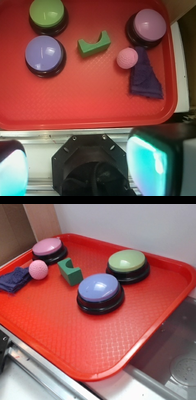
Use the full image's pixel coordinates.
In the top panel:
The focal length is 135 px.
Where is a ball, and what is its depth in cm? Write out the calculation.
Pixel: (127, 58)
Edges: (119, 66), (134, 50)
Apparent size = √((134 − 119)² + (66 − 50)²) = 22 px
True size ≈ 4.2 cm
Depth = focal length × true size ÷ apparent size = 135 × 4.2 ÷ 22 = 25.8 cm
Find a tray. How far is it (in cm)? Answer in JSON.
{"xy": [76, 119], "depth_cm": 29.4}
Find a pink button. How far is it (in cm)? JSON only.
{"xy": [148, 25], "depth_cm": 26.1}
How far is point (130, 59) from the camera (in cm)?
26.2
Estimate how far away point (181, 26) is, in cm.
29.7
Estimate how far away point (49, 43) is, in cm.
26.0
